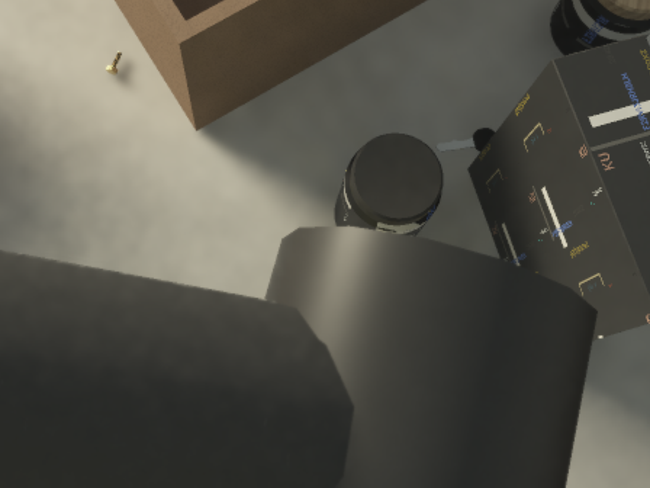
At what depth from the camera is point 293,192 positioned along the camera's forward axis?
2.389ft

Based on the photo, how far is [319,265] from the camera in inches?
10.36

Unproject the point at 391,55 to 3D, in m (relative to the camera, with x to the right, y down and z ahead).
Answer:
(0.056, -0.160, 0.760)

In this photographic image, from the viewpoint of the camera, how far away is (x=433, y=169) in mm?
621

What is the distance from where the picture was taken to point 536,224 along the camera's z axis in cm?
63.1

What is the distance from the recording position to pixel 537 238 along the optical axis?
636 millimetres

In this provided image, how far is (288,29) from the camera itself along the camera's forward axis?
0.65 metres

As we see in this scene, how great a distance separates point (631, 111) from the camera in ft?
1.72

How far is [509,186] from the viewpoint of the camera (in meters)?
0.66

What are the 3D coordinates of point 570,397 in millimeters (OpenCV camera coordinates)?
(70, 43, 265)

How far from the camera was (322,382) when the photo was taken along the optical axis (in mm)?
243
